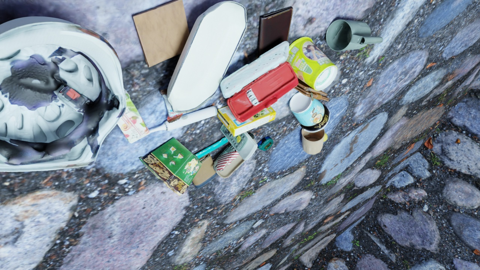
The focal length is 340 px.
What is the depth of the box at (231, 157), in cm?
106.6
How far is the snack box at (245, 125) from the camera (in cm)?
94.4
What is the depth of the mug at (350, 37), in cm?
95.6
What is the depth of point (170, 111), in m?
0.787
